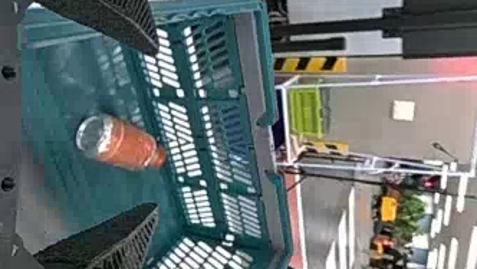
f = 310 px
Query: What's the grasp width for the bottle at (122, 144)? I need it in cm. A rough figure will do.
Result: Roughly 6 centimetres.
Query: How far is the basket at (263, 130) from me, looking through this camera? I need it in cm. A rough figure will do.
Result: 47 centimetres or so.
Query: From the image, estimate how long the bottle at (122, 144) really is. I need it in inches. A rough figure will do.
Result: It's 5 inches long.
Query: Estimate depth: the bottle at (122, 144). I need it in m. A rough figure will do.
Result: 0.42 metres.
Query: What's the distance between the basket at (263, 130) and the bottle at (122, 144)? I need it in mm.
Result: 196 millimetres
